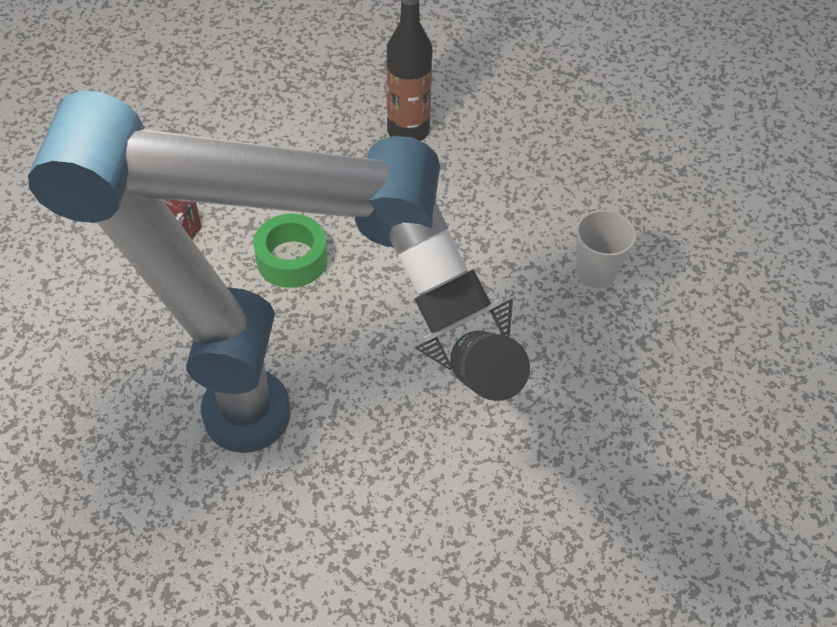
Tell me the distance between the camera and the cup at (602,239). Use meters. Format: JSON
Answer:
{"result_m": 1.77}
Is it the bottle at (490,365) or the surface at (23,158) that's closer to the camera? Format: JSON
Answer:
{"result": "bottle at (490,365)"}
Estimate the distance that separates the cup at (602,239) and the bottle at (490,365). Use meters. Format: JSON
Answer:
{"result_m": 0.57}
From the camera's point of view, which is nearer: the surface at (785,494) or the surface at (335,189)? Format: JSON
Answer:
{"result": "surface at (335,189)"}
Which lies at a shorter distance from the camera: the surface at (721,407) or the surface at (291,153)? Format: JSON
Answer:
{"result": "surface at (291,153)"}
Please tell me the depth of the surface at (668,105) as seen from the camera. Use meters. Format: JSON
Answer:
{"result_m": 2.02}
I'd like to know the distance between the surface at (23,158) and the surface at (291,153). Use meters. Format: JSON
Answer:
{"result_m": 0.81}
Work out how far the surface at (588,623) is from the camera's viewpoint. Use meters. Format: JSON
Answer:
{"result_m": 1.44}
